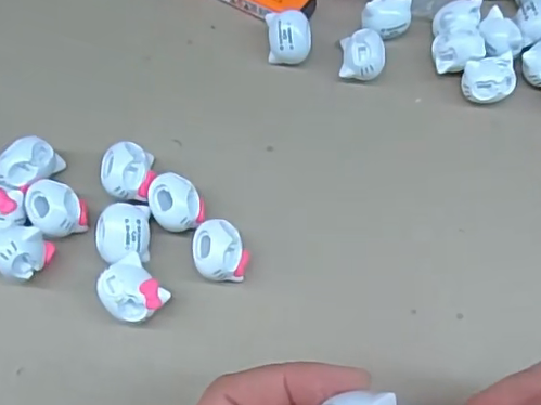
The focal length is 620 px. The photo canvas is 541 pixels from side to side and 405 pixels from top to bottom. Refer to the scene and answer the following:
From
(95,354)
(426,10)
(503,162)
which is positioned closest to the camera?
(95,354)

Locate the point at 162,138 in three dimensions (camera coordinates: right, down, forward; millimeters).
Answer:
(-52, -31, 301)

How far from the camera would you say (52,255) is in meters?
0.27

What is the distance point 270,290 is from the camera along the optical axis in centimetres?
27.1

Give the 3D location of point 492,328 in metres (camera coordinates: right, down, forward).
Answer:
(0.095, 0.054, 0.259)

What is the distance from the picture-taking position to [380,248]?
278 mm

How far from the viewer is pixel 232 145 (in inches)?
11.84

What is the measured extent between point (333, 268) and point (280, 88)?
0.10 m

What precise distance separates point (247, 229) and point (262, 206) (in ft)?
0.04

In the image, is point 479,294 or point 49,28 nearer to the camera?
point 479,294

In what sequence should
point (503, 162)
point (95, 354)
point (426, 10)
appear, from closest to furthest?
point (95, 354), point (503, 162), point (426, 10)

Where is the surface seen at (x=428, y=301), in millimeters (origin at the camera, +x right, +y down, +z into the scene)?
(69, 43, 266)

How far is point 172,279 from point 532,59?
0.20 m

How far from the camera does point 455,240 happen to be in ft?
0.92

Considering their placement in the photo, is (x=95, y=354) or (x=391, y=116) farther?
(x=391, y=116)

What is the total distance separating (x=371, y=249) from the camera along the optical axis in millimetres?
278

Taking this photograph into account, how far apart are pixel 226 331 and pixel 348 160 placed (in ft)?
0.33

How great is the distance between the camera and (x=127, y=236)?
0.851 ft

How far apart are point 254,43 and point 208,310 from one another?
14.2 cm

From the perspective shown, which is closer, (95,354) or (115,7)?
(95,354)

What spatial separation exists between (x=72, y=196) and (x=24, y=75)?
91 mm

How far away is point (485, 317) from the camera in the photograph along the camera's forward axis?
0.26m

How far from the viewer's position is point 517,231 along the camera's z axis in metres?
0.28
